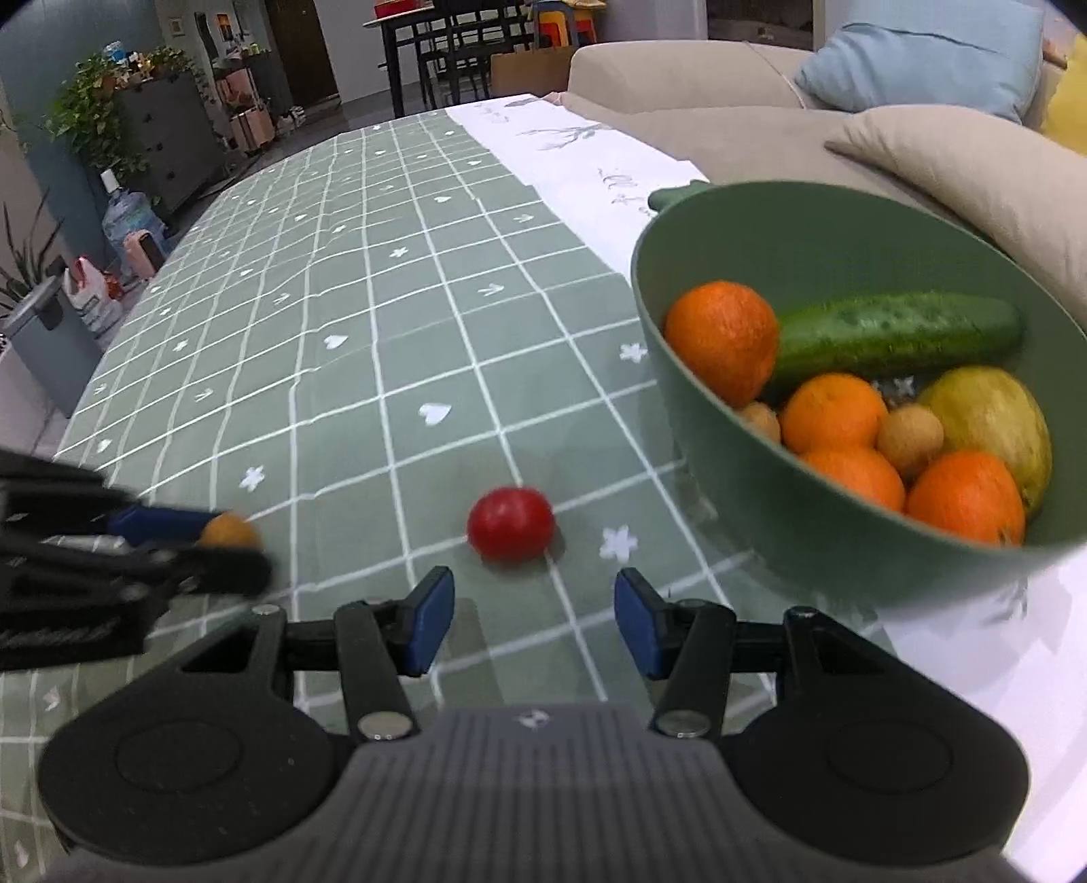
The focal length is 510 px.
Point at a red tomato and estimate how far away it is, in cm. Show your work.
Position in the image: (510, 523)
Opposite edges: (466, 527), (556, 527)
Size in the image = 556 - 466 = 90 px
Real size: about 3.0 cm
Depth = focal length * real size / size in the image = 510 * 3.0 / 90 = 17.0 cm
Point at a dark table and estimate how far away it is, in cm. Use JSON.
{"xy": [394, 68], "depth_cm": 227.8}
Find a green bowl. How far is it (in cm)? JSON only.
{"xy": [843, 543], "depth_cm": 9.8}
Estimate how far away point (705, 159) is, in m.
0.428
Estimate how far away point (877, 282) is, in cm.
19.6
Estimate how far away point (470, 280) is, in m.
0.309
